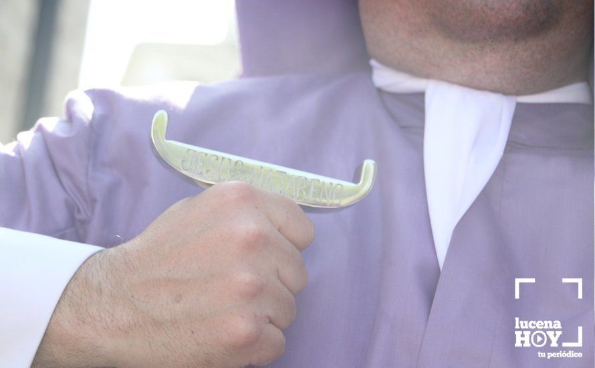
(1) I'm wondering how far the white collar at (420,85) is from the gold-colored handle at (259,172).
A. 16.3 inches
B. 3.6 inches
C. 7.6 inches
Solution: C.
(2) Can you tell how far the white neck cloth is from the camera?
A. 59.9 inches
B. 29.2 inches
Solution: B.
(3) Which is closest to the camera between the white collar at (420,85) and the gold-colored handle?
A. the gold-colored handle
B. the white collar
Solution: A.
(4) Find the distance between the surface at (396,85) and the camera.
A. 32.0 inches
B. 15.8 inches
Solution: A.
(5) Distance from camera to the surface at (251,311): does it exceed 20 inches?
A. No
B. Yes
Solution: B.
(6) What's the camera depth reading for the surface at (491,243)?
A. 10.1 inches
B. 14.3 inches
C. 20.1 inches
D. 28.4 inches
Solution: D.
